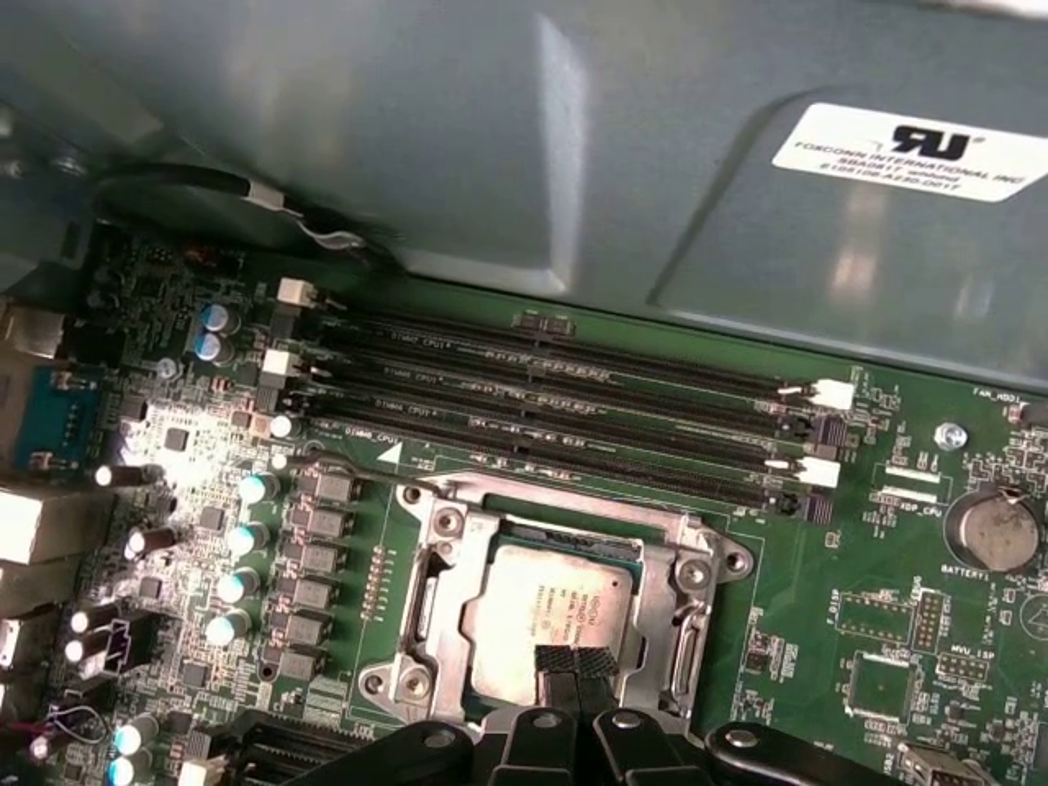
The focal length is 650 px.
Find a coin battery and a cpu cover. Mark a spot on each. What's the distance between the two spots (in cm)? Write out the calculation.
Coin battery: pixel (996, 528), depth ≈ 17.2 cm
Cpu cover: pixel (431, 572), depth ≈ 18.4 cm
Gap across the image ≈ 15.4 cm
Depth gap = 18.4 − 17.2 = 1.2 cm
Distance = √(gap across the image² + depth gap²) = √(15.4² + 1.2²) = 15.4 cm
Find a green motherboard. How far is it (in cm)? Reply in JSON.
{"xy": [853, 654], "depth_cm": 17.8}
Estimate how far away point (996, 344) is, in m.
0.150
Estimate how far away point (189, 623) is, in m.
0.191
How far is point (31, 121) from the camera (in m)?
0.129
